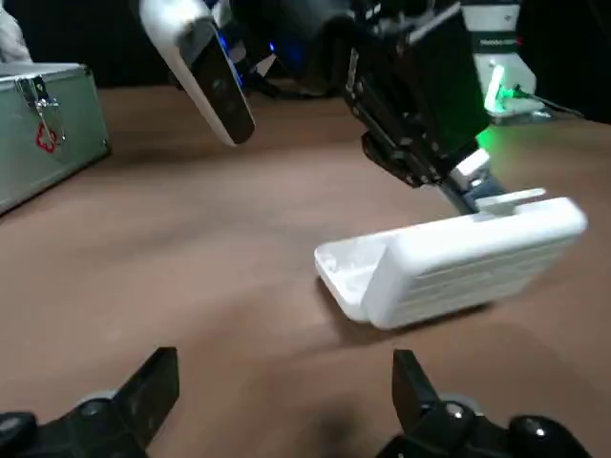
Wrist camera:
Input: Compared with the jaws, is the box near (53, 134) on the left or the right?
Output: left
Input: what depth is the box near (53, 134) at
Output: 42.2 cm
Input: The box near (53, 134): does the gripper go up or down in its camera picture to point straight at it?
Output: up
